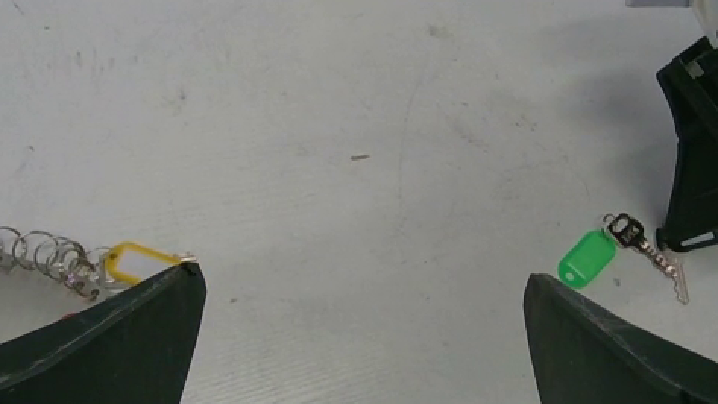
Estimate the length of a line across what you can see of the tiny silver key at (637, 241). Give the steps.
Physical size ≈ 6.9 cm
Edges: (610, 214), (686, 290)
Size in the image = sqrt((686 - 610)^2 + (290 - 214)^2) = 107 px
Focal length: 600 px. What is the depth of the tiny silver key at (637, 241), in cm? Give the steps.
Depth = focal length * physical size / size in the image = 600 * 6.9 / 107 = 38.7 cm
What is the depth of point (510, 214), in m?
0.393
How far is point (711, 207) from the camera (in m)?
0.356
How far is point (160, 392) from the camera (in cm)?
12.4
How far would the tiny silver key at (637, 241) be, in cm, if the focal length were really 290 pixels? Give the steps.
Depth = focal length * physical size / size in the image = 290 * 6.9 / 107 = 18.7 cm
